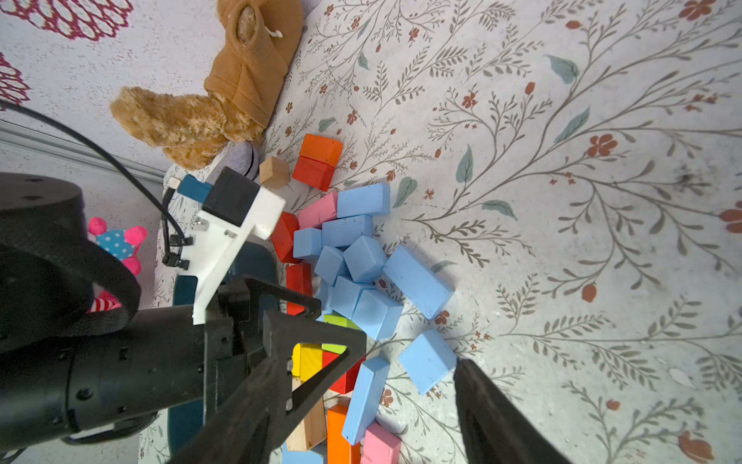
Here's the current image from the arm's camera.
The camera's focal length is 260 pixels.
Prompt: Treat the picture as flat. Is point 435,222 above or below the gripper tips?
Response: Above

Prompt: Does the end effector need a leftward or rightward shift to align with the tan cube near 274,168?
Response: Left

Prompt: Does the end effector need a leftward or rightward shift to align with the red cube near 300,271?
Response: Left

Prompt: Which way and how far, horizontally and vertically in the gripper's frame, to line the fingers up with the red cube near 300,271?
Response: 3.3 inches left and 3.8 inches down

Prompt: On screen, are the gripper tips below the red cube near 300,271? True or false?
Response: True

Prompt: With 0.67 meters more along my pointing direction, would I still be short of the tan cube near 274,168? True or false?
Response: False

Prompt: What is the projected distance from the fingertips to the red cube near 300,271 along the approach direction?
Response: Roughly 7.7 inches

